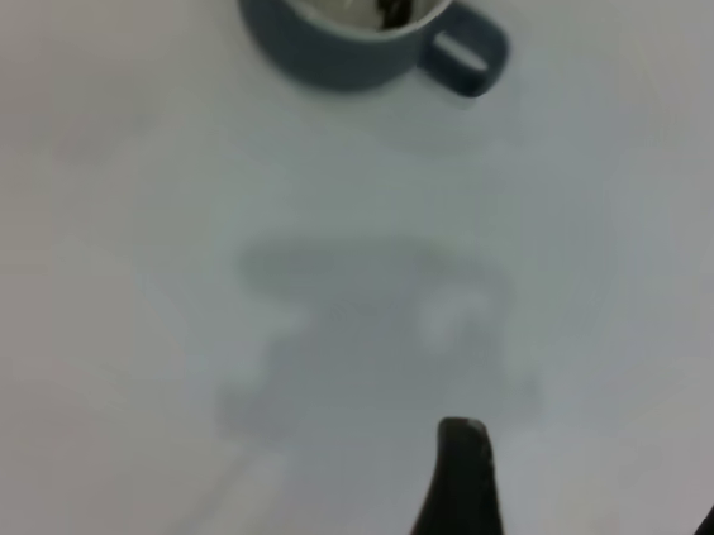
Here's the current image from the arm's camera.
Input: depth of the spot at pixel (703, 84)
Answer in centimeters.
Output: 40.8cm
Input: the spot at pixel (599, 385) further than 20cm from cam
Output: yes
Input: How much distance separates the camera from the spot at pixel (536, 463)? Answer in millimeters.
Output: 395mm
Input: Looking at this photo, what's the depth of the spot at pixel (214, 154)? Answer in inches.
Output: 14.4in
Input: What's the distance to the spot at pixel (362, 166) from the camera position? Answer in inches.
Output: 14.8in
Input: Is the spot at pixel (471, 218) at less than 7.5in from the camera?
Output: no
